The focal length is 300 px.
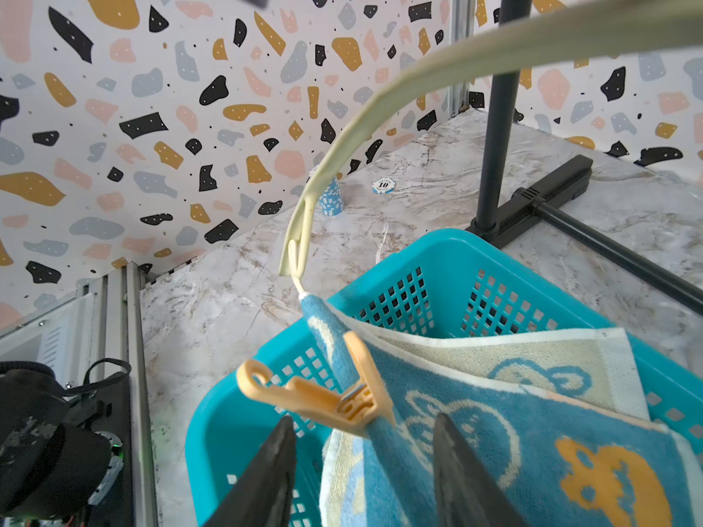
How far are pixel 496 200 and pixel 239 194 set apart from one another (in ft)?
1.429

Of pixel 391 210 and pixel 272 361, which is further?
pixel 391 210

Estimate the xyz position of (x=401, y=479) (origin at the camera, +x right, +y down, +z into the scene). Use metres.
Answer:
(0.018, 0.073, 0.106)

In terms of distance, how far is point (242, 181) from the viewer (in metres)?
0.543

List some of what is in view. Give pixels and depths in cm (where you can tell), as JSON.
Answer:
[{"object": "peach pin", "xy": [314, 396]}, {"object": "basket", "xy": [446, 246], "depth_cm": 26.3}, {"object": "towel", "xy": [472, 438]}]

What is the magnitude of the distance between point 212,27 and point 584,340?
543 mm

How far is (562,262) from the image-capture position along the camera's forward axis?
1.126ft

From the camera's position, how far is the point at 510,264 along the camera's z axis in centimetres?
22.9

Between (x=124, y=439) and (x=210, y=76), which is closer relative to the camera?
(x=124, y=439)

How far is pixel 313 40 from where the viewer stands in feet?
1.584

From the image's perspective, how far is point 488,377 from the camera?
200 millimetres

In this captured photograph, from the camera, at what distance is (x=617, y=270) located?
0.322 metres

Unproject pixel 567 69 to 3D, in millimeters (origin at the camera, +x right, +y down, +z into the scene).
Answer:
(355, -297, 467)

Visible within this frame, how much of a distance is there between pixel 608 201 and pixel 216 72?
0.583 m

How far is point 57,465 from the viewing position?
248mm

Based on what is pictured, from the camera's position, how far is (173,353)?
380 mm

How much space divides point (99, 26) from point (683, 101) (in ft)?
2.446

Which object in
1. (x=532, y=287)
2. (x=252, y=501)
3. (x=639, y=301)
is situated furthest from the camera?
(x=639, y=301)
